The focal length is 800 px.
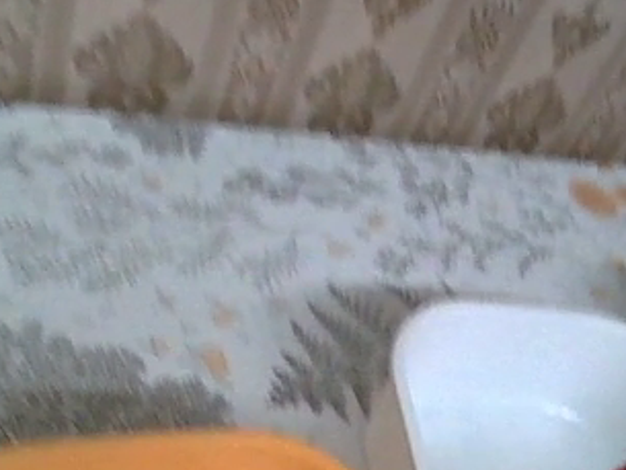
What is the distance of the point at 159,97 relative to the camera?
0.492 meters

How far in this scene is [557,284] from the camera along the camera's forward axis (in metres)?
0.495

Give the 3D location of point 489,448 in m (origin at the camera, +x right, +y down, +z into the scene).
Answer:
(0.086, 0.104, 0.381)

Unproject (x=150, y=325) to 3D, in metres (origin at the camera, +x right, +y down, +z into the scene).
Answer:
(-0.075, 0.042, 0.374)

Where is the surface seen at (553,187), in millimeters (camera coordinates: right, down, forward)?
(173, -34, 572)

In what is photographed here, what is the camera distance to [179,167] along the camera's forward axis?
458 mm

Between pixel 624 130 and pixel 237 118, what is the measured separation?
31.2 cm

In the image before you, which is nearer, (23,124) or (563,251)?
(23,124)

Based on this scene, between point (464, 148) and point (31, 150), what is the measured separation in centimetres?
30.9

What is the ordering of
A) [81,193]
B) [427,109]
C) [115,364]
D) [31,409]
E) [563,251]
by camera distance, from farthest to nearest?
[427,109], [563,251], [81,193], [115,364], [31,409]

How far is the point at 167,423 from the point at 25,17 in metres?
0.236

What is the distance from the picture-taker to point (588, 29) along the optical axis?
0.540 meters

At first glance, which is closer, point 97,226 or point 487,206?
point 97,226

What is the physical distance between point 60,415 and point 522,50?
14.92 inches

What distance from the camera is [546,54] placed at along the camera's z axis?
0.546m

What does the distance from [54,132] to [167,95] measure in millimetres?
77

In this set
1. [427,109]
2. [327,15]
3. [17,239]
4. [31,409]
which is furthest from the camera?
[427,109]

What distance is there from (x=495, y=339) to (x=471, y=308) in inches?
1.03

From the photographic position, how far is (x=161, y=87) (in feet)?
1.600

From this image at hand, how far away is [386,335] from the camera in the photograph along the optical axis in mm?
418

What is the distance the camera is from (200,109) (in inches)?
19.97

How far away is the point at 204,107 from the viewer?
50.7cm

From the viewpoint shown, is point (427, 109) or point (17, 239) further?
point (427, 109)
